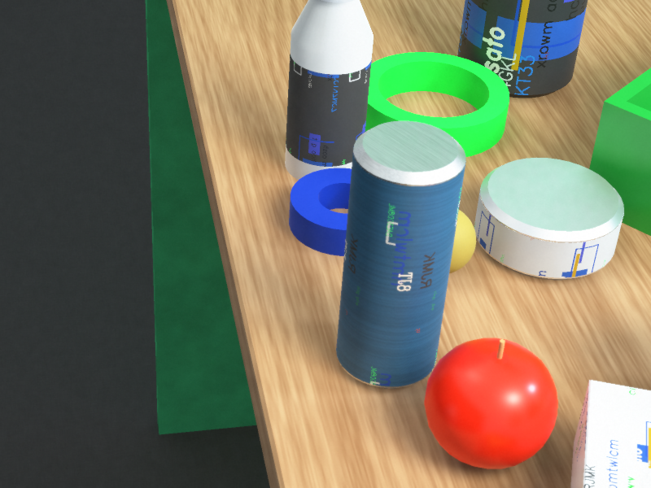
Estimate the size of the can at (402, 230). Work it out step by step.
Physical span: about 13.9 cm
Edge pixels: (389, 388), (412, 121)
Apparent span = sqrt((412 - 389)^2 + (388 - 121)^2) = 268 px
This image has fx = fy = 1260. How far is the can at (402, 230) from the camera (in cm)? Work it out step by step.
Depth = focal length * physical span / apparent span = 1260 * 13.9 / 268 = 65.4 cm
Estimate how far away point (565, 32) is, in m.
0.874
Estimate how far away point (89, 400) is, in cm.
152.2
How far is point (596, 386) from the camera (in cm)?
59.8
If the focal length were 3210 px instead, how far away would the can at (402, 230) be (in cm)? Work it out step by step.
Depth = focal length * physical span / apparent span = 3210 * 13.9 / 268 = 166.5 cm
